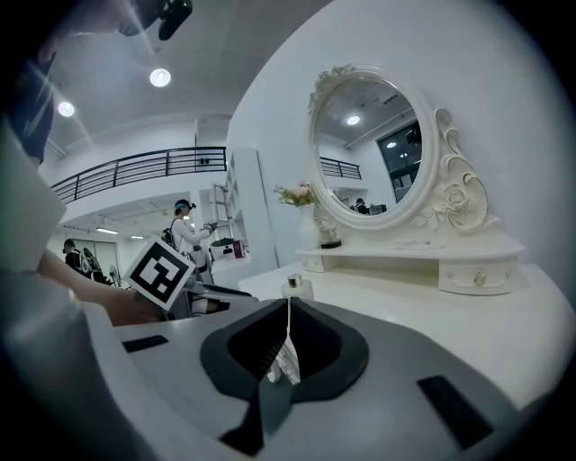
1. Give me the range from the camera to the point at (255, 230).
1231 millimeters
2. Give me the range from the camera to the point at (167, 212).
3185 millimeters
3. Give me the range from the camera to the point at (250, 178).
1250 millimeters
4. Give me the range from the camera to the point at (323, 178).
600 millimeters
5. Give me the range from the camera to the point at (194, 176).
2842 millimeters
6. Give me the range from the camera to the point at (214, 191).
2009 millimeters
